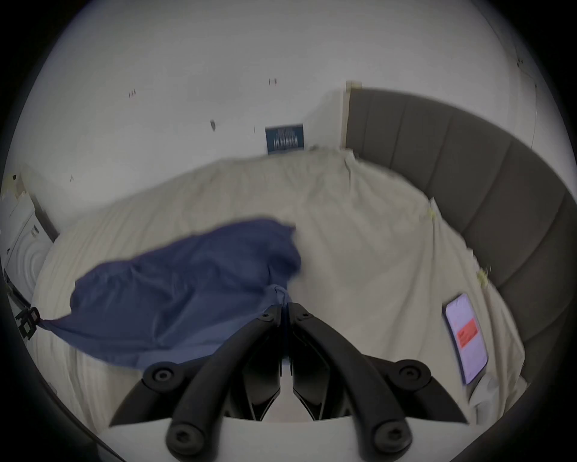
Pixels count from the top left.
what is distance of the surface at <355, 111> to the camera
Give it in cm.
54.6 cm.
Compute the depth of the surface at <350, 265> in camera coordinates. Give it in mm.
277 mm.
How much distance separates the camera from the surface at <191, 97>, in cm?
47.6 cm.
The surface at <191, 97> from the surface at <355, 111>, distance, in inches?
26.2 in.
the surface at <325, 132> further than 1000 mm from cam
No.
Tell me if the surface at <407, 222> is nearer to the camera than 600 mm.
Yes.
